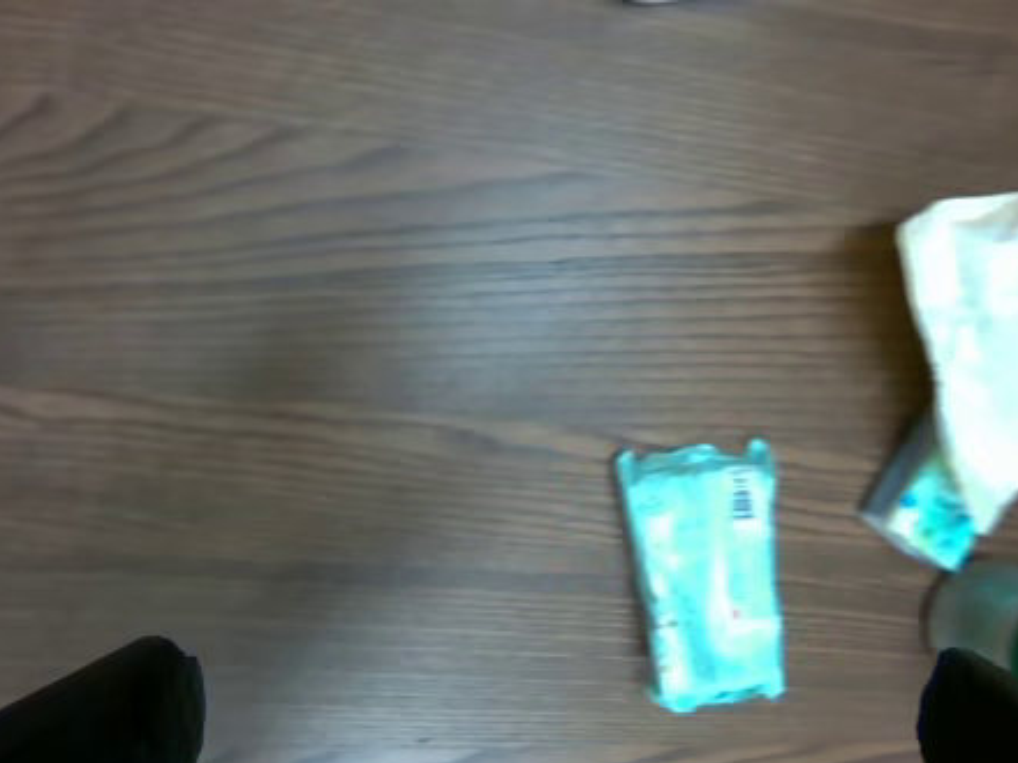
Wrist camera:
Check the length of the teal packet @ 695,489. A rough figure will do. 12 centimeters
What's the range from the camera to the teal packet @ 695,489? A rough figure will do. 36 centimeters
